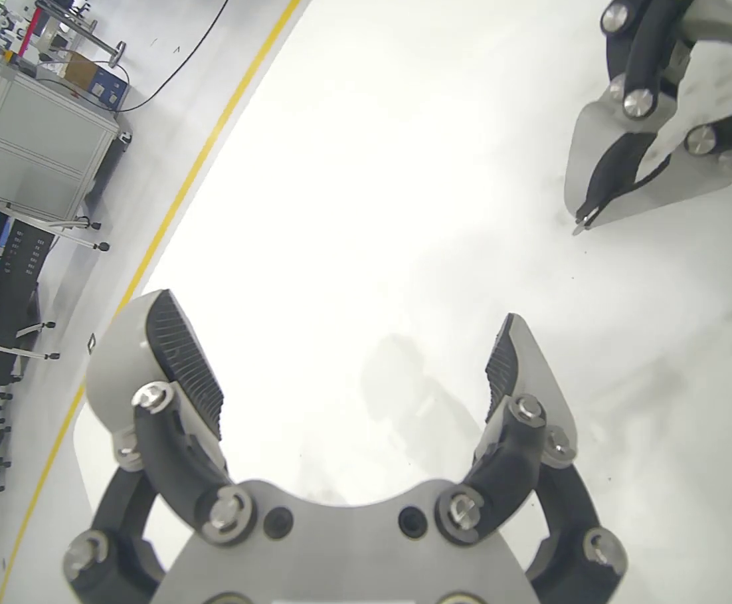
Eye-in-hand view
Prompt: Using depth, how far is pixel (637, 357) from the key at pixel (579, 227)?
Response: 6.9 centimetres.

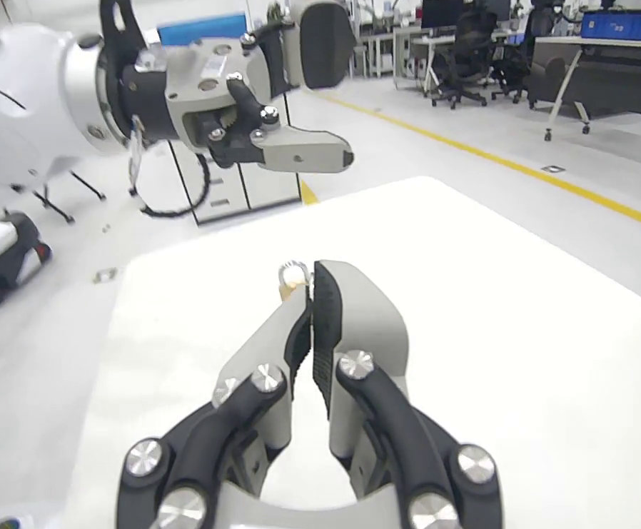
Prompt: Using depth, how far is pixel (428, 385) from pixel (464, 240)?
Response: 24.7 centimetres.

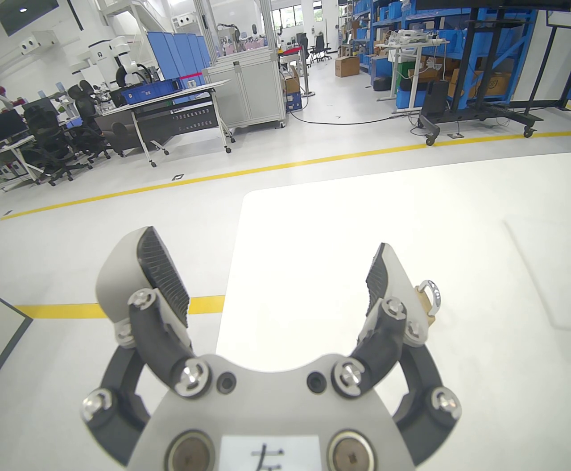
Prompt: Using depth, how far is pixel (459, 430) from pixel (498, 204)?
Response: 38.1 centimetres.

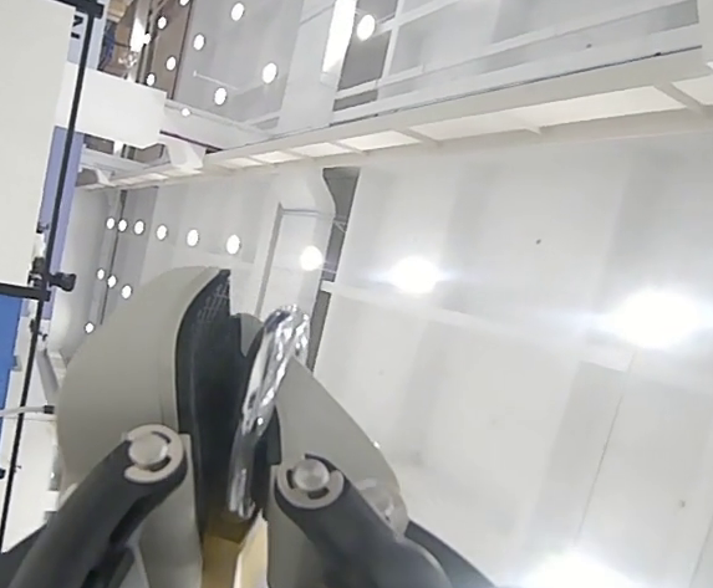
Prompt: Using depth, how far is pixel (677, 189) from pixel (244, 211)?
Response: 721.2 centimetres.

